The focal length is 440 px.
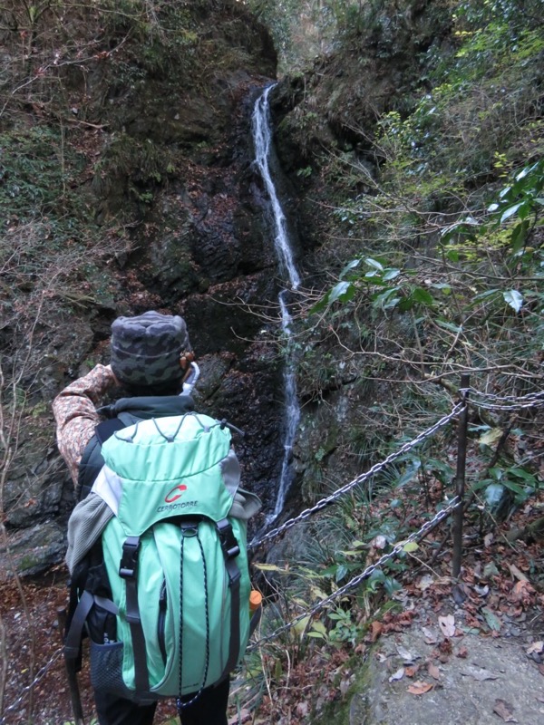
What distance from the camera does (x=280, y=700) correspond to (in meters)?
2.38

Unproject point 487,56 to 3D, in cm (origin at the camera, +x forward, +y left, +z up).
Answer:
(571, -280, 398)

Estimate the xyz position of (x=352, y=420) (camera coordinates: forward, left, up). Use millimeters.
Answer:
(6559, -1201, -862)

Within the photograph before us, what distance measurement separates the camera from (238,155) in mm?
10312

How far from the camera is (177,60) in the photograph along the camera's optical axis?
966 cm

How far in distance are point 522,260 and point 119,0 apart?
983 cm

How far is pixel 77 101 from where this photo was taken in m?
8.43

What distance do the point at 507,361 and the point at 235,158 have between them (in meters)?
8.88

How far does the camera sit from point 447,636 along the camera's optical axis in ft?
6.70

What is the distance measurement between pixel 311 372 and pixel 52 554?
478cm

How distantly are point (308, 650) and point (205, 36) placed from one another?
508 inches

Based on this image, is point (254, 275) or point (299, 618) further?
point (254, 275)

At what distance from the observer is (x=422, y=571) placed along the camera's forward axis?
2418 millimetres

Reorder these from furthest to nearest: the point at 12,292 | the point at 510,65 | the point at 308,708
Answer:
the point at 12,292 → the point at 510,65 → the point at 308,708

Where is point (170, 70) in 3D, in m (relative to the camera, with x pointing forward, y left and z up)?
(9.52, 2.20, 6.35)

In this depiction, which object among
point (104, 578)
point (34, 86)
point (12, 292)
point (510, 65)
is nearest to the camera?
point (104, 578)

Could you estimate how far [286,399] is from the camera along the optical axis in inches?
342

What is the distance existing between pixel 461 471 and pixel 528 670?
2.75ft

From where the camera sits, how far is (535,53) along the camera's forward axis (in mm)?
4895

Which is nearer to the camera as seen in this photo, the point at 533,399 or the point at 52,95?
the point at 533,399

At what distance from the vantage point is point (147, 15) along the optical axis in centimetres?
884

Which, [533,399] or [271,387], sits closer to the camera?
[533,399]

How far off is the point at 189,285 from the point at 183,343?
7.73 meters
